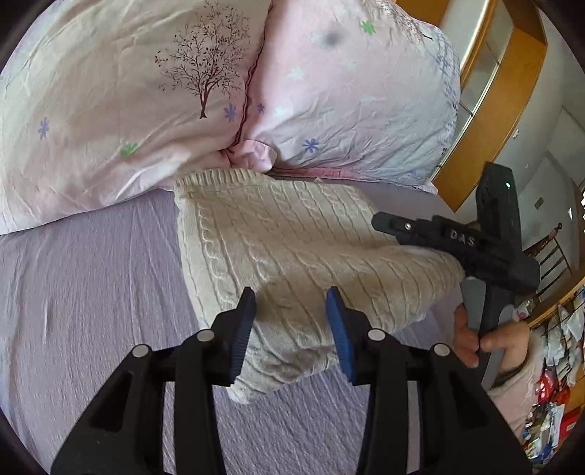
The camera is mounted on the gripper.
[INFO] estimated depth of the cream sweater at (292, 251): 16.3cm
